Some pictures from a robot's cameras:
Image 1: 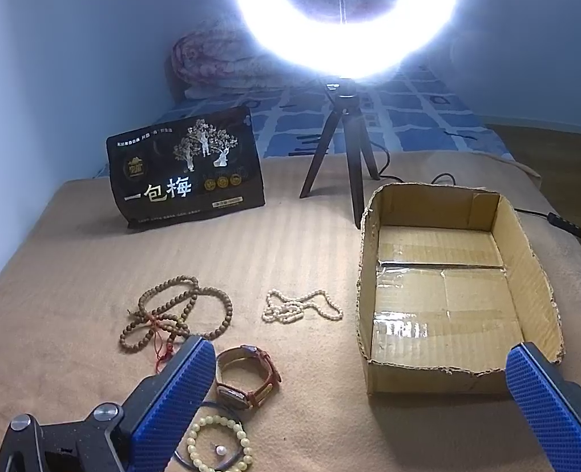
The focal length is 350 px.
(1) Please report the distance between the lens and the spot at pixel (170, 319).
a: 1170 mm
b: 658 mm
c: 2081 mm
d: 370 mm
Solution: d
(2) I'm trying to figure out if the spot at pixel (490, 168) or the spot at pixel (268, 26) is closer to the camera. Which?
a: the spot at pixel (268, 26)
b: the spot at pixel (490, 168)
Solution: a
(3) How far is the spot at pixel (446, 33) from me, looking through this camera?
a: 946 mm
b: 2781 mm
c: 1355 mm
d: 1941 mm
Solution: c
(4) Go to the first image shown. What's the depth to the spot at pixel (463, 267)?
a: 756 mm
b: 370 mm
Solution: b
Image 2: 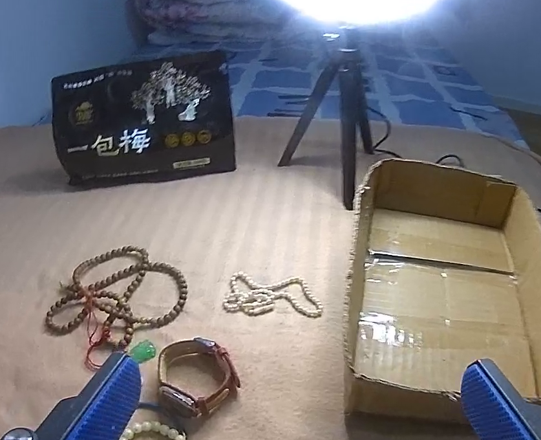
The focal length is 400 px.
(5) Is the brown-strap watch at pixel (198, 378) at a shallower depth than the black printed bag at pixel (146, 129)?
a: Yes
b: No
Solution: a
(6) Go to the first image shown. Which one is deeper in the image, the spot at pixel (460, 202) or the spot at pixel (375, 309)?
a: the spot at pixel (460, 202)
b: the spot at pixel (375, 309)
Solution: a
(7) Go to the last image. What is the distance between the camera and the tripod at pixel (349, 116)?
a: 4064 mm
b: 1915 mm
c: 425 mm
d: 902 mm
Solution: c
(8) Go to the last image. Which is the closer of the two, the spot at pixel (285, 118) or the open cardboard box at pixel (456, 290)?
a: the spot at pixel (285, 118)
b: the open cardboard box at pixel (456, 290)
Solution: b
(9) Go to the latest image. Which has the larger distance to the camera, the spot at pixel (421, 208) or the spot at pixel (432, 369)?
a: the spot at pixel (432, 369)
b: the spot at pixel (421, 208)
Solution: b
